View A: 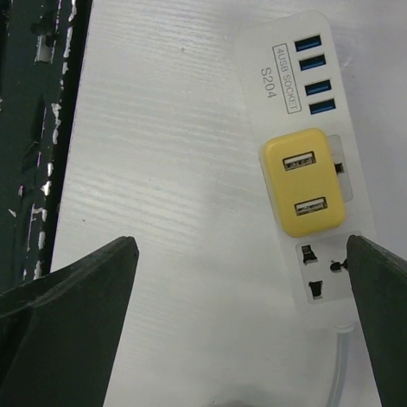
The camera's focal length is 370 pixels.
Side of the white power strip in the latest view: right.
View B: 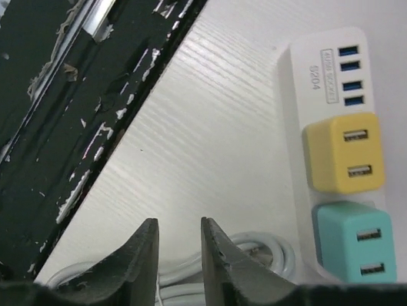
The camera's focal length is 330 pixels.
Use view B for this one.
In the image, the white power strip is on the right.
